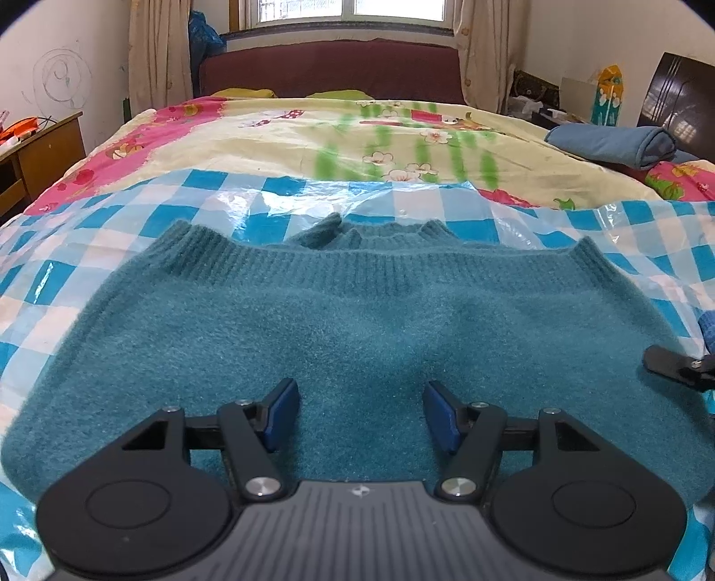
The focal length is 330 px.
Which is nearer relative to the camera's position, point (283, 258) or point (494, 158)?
point (283, 258)

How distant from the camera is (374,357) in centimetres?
16.2

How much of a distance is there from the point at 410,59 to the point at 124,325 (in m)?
1.960

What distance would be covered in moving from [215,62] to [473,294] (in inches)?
85.50

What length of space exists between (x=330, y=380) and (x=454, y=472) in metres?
0.097

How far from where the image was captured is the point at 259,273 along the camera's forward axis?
0.735ft

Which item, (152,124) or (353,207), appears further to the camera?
(152,124)

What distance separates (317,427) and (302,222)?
0.241 metres

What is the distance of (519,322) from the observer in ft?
0.608

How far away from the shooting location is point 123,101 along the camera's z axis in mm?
1441

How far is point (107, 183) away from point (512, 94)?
196.4 cm

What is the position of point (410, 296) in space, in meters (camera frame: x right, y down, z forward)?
(0.032, -0.008, 0.205)

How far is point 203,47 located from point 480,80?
1.660 m

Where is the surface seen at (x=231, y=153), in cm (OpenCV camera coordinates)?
(-20.7, -25.1, 47.1)

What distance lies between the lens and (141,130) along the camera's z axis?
73.6cm

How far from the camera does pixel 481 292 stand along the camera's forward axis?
0.680 feet

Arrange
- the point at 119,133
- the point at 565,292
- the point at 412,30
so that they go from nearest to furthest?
the point at 565,292
the point at 119,133
the point at 412,30

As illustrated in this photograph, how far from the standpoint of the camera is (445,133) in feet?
1.578

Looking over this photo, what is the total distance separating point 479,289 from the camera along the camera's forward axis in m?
0.209

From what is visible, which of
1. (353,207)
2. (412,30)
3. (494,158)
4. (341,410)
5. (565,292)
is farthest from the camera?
(412,30)

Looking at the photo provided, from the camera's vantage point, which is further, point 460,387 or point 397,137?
point 397,137

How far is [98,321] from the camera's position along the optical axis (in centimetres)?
16.6

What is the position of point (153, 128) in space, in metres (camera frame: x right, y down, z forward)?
(-0.607, -0.529, 0.736)
